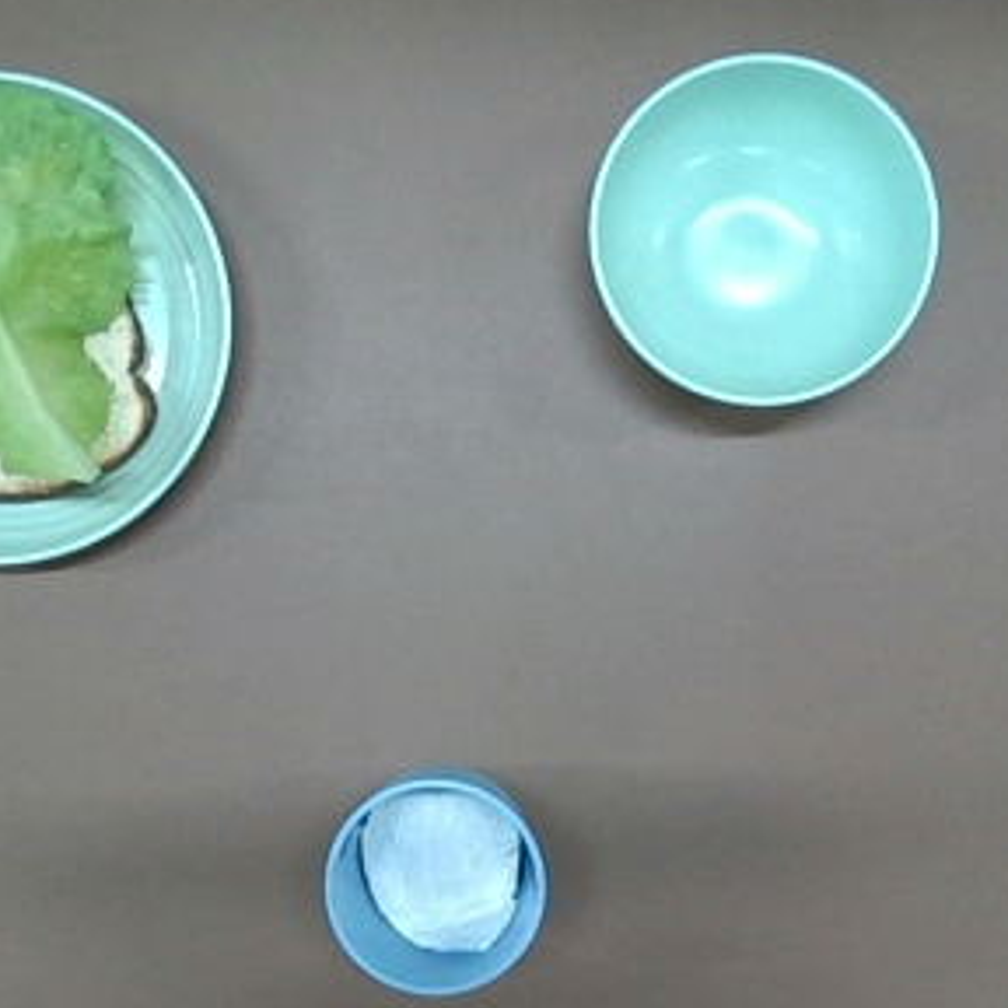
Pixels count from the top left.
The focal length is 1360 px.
Q: On the screen, to get to the blue cup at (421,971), which vertical direction does the pale green bowl at (764,208) need to take?
A: Down.
Q: Where is the blue cup relative to the pale green bowl at (764,208) in the image, left or right?
A: Left.
Q: Is the pale green bowl at (764,208) wider than what fits between fingers that open to 30 cm?
A: No.
